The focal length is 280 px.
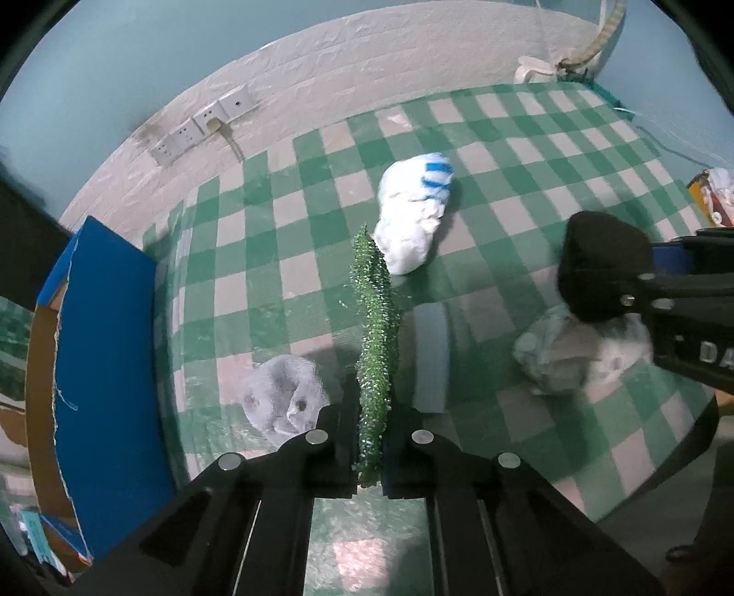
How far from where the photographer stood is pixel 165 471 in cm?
17.3

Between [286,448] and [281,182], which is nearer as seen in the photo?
[286,448]

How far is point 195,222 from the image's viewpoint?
0.24m

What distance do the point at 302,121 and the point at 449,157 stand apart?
65.6cm

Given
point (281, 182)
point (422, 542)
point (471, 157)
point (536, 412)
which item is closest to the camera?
point (422, 542)

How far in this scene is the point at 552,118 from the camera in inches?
8.62

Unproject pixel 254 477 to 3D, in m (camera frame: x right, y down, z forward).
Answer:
(-0.031, 0.047, 0.064)

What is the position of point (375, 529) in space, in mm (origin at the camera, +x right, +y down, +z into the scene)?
(6, 132, 131)

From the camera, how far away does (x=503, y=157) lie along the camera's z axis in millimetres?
218

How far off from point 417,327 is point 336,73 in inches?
29.83

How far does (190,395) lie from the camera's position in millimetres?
176

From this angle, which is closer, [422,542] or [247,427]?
[422,542]

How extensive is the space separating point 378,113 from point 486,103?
0.411 ft

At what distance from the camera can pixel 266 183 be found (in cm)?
24.6

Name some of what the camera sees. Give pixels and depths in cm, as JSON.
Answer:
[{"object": "green turf strip", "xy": [374, 339], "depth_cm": 10.0}]

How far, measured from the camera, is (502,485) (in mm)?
57

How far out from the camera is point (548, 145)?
0.699ft
